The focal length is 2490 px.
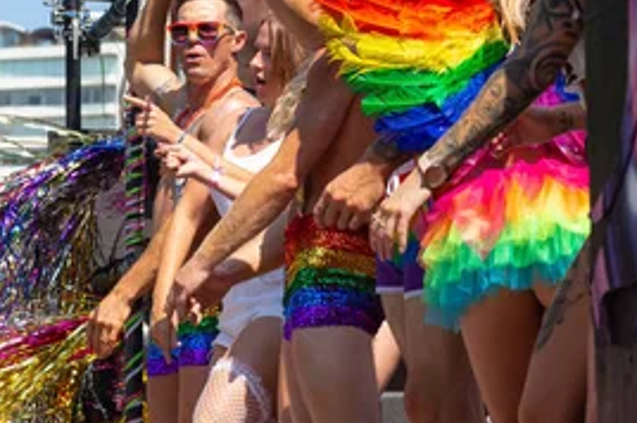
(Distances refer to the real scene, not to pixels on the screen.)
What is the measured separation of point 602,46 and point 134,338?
5608 millimetres

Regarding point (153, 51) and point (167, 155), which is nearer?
point (167, 155)

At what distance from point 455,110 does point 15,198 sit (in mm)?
4075

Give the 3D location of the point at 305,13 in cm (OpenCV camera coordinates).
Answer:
(-3, -46, 584)

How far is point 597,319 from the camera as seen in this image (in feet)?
8.89

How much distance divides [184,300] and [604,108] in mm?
3820

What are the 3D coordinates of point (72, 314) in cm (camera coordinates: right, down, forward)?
(-88, 37, 889)

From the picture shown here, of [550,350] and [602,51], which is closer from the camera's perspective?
[602,51]

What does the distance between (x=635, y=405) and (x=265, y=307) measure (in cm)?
424

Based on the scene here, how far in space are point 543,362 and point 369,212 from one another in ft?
2.82

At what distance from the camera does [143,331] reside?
817 centimetres

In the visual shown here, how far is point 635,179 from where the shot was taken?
2602 millimetres

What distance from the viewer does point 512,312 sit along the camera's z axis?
194 inches

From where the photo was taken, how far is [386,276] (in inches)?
228

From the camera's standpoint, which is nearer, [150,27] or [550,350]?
[550,350]

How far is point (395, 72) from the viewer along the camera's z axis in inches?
210

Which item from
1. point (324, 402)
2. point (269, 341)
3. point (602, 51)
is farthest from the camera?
point (269, 341)

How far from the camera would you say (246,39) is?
25.4ft

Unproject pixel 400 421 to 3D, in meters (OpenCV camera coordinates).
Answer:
(0.25, 0.65, 7.69)

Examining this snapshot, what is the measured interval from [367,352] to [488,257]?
95 centimetres

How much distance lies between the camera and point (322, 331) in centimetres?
576

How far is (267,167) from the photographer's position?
600 cm

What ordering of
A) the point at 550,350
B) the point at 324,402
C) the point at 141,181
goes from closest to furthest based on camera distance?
the point at 550,350 < the point at 324,402 < the point at 141,181
